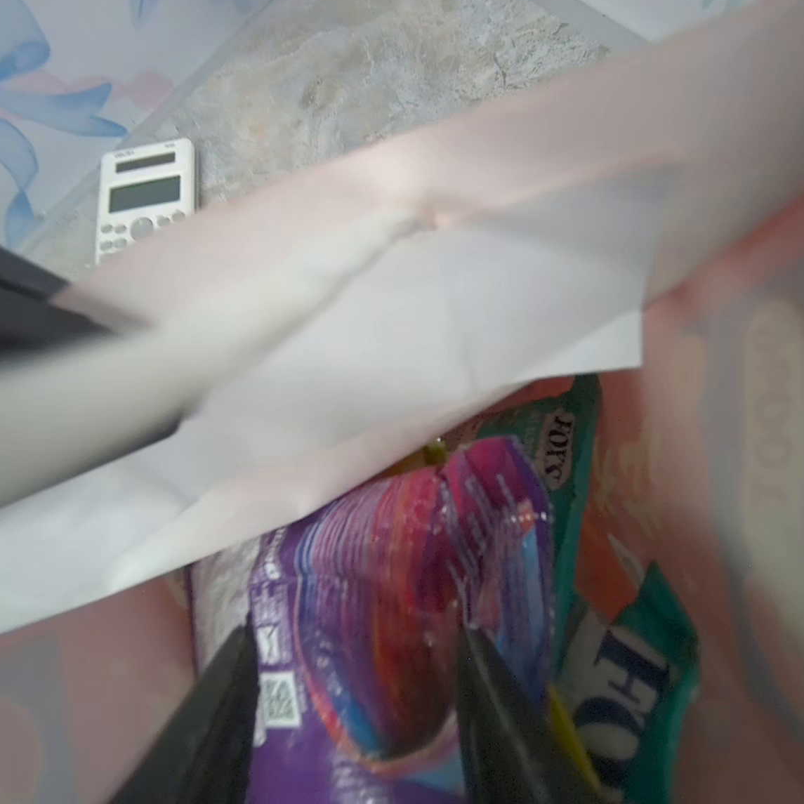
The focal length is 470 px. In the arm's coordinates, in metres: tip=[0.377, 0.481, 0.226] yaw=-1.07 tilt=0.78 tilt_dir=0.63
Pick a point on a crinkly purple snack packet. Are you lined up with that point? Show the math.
Crinkly purple snack packet: at (376, 545)
Going straight down, the gripper lands at: (360, 637)
Error right in the picture ≈ 0.004 m
Error up in the picture ≈ 0.018 m
Picture right, in the arm's axes = (cos(yaw), sin(yaw)) = (cos(-1.07), sin(-1.07)) = (0.480, -0.877)
Picture up, in the arm's axes = (-sin(yaw), cos(yaw)) = (0.877, 0.480)
Move = error right × picture right + error up × picture up = 0.004 × (0.480, -0.877) + 0.018 × (0.877, 0.480) = (0.018, 0.005) m
Goal = tip + move = (0.377, 0.481) + (0.018, 0.005) = (0.395, 0.486) m
Distance to move = √(0.018² + 0.005²) = 0.019 m
Lined up (within 0.02 m)? 0.019 < 0.02, so yes
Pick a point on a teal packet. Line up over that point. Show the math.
Teal packet: at (623, 676)
Going straight down, the gripper lands at: (360, 637)
Error right in the picture ≈ 0.072 m
Error up in the picture ≈ -0.016 m
Picture right, in the arm's axes = (cos(yaw), sin(yaw)) = (cos(-1.07), sin(-1.07)) = (0.480, -0.877)
Picture up, in the arm's axes = (-sin(yaw), cos(yaw)) = (0.877, 0.480)
Move = error right × picture right + error up × picture up = 0.072 × (0.480, -0.877) + (-0.016) × (0.877, 0.480) = (0.021, -0.071) m
Goal = tip + move = (0.377, 0.481) + (0.021, -0.071) = (0.398, 0.410) m
Distance to move = √(0.021² + (-0.071)²) = 0.074 m
Already lined up (within 0.02 m)? 0.074 ≥ 0.02, so no
